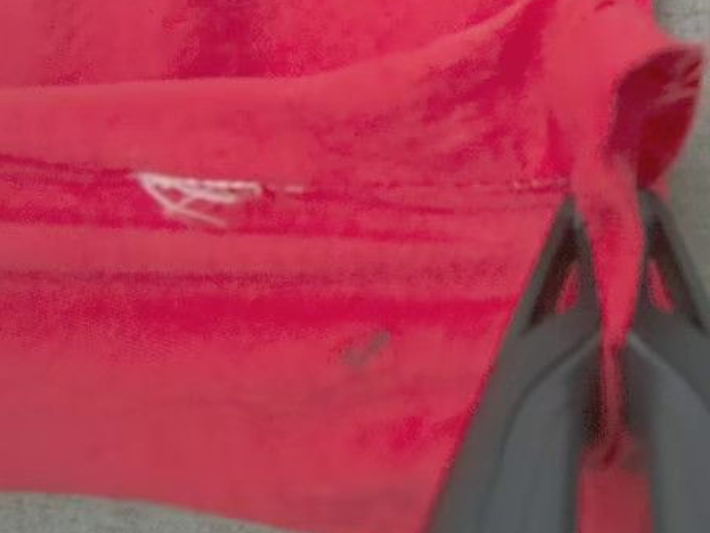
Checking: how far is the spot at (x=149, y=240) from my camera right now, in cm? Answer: 17.6
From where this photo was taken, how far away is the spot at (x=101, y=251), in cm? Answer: 18.1
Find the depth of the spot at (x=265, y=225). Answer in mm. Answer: 163
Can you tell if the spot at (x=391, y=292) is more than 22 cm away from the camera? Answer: no
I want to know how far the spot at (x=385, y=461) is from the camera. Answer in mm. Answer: 149
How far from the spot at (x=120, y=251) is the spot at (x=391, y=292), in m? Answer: 0.060
